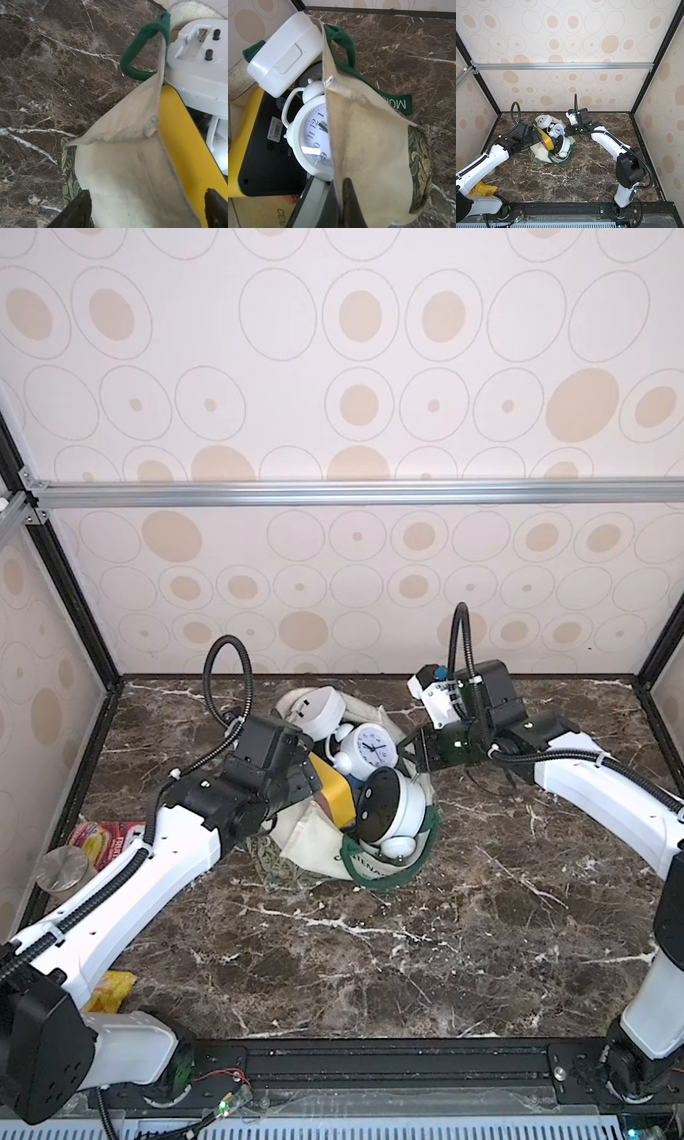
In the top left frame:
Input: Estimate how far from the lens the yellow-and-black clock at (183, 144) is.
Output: 4.0 inches
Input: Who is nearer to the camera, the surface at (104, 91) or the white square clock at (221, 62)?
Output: The white square clock at (221, 62)
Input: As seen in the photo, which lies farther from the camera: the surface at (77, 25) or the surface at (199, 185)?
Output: The surface at (77, 25)
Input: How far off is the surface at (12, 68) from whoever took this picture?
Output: 11.4 inches
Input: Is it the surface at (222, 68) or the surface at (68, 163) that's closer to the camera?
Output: The surface at (222, 68)
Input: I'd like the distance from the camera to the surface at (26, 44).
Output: 11.9 inches
